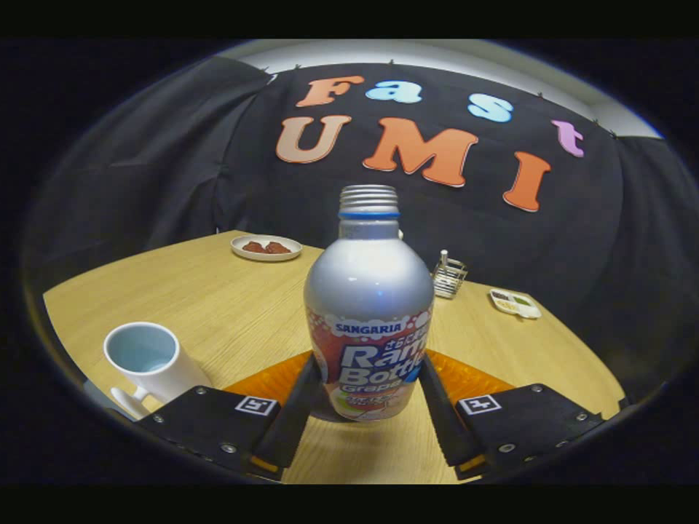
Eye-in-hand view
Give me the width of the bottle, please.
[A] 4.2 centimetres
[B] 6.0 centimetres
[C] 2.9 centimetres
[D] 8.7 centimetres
[B]
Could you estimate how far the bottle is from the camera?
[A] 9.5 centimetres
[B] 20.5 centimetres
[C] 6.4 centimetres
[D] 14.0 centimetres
[A]
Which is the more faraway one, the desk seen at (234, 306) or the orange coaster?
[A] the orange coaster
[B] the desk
[B]
